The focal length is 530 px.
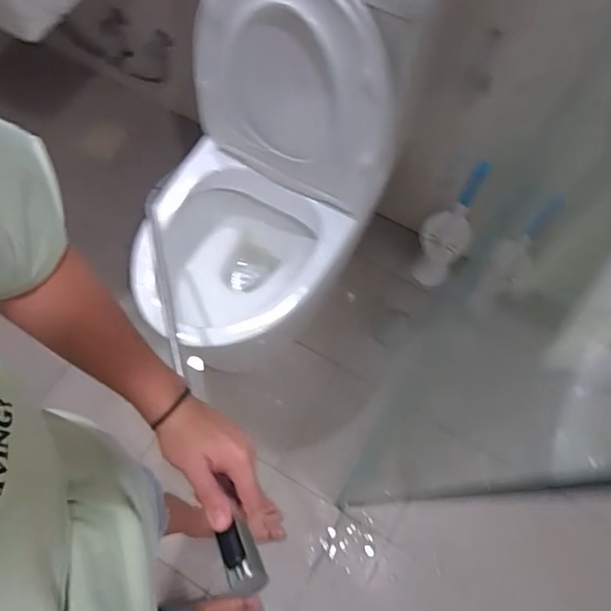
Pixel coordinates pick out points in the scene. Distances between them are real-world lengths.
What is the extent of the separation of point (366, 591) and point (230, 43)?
116.4cm

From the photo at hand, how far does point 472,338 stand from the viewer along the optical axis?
1394mm

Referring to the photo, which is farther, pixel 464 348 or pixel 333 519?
pixel 464 348

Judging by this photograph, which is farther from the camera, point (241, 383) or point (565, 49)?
point (241, 383)

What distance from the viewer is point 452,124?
109.4 cm

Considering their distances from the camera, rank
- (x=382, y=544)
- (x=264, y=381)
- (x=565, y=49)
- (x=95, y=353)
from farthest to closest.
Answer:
1. (x=264, y=381)
2. (x=382, y=544)
3. (x=565, y=49)
4. (x=95, y=353)

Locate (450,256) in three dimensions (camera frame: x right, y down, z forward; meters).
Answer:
(0.383, -0.130, 1.403)

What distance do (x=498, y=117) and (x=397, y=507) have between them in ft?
2.945

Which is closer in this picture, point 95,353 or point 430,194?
point 95,353

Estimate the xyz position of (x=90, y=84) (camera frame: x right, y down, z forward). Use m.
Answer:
(-0.704, -0.721, 1.733)

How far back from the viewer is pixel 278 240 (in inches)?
47.90

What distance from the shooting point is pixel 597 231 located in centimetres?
119.1

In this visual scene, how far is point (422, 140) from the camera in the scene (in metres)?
1.177

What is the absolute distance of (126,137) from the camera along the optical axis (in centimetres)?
169.4

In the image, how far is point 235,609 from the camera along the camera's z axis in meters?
1.146

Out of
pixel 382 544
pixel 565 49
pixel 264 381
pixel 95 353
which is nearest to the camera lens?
pixel 95 353

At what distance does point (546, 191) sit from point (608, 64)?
0.263 meters

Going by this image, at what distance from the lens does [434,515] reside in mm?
1250

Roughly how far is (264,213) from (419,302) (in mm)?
534

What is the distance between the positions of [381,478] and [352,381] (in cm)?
27.5

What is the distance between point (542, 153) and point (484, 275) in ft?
1.218

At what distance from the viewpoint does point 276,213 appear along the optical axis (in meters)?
1.171

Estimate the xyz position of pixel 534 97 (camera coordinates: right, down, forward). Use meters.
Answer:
(0.432, -0.391, 0.998)
